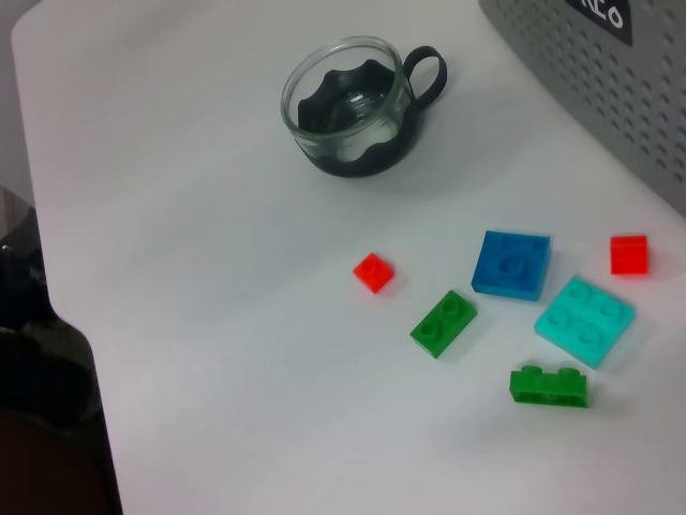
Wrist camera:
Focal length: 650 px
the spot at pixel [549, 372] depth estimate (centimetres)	29.8
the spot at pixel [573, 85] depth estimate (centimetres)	31.6
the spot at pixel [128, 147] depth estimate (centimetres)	49.6
